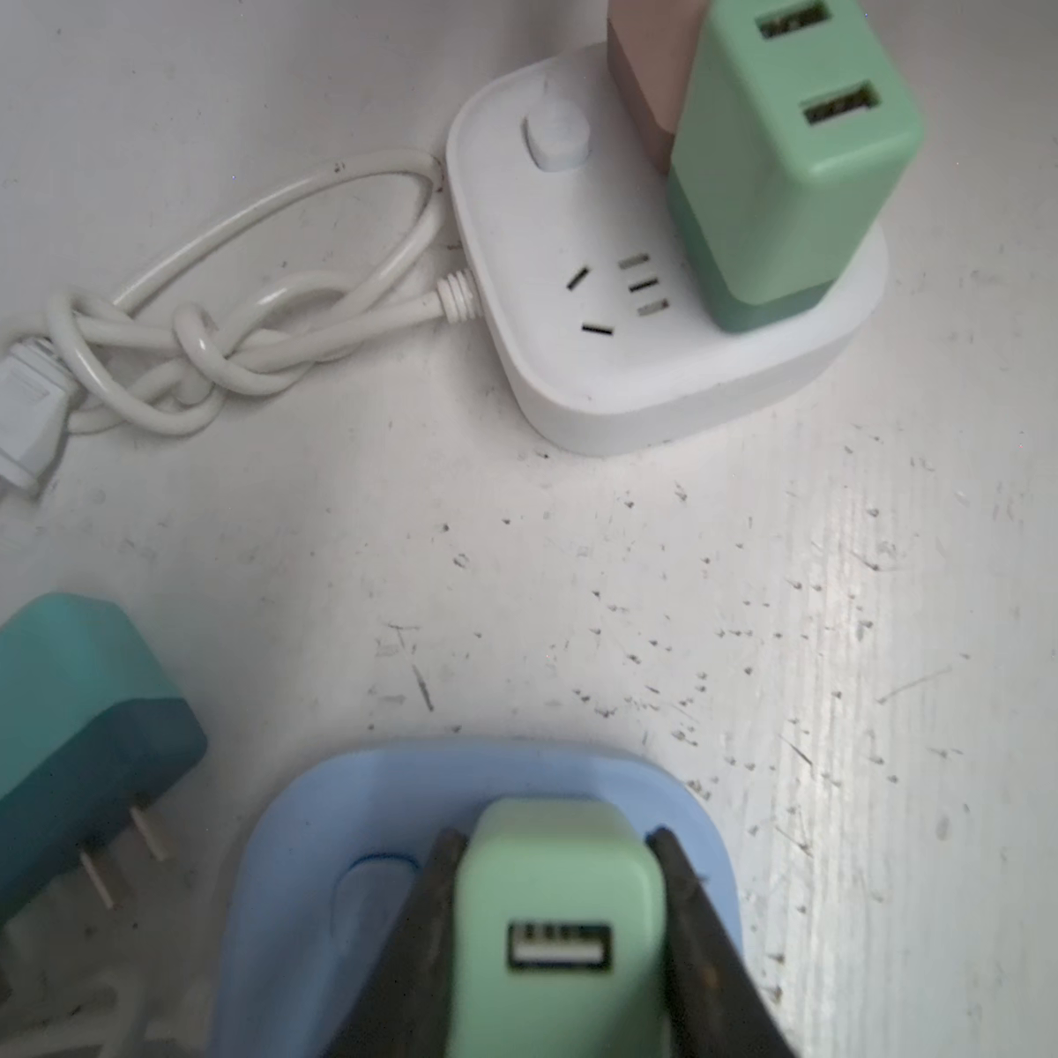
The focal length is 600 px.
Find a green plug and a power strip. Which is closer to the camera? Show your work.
Green plug: at (560, 875), depth ~ 7.4 cm
Power strip: at (624, 368), depth ~ 13.7 cm
Comparison: 7.4 < 13.7
Closer: green plug
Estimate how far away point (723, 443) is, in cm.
16.4
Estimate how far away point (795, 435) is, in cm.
16.4
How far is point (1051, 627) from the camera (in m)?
0.15
